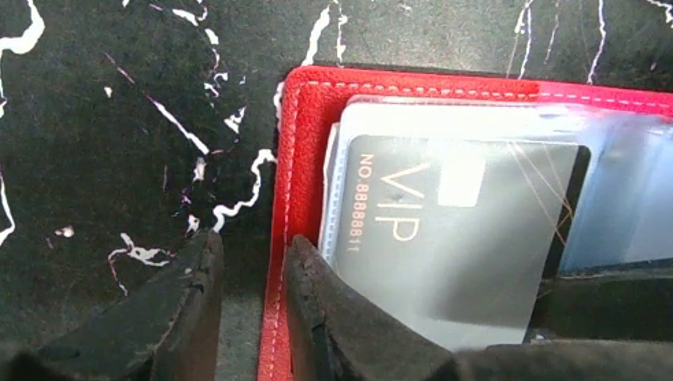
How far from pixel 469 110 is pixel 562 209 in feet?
0.11

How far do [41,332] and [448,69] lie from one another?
127 mm

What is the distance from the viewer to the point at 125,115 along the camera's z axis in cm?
13.2

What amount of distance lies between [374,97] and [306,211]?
1.28 inches

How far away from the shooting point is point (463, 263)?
0.490 ft

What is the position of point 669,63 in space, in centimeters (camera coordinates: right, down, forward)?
(7.6, -2.9, 14.5)

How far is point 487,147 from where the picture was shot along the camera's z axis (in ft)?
0.46

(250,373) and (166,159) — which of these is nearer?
(166,159)

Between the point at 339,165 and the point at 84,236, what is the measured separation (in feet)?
0.22

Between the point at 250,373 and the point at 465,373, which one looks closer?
the point at 465,373

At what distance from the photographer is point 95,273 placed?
14.9 centimetres

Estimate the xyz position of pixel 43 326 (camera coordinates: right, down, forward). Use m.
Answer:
(-0.080, 0.038, 0.154)

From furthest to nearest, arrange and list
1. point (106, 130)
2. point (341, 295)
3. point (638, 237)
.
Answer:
point (638, 237), point (106, 130), point (341, 295)

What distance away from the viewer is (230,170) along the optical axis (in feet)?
0.46

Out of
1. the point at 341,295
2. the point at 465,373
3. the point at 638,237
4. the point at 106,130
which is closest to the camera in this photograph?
the point at 465,373

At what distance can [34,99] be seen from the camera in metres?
0.13

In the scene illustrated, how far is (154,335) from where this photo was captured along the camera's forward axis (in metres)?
0.08

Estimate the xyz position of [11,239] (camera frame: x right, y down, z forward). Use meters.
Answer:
(-0.082, 0.012, 0.141)

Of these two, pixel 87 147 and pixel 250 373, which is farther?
pixel 250 373

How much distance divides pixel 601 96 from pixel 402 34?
0.05 meters

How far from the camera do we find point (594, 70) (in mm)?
143

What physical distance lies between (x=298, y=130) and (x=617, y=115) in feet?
0.24

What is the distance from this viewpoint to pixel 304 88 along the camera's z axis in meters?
0.14
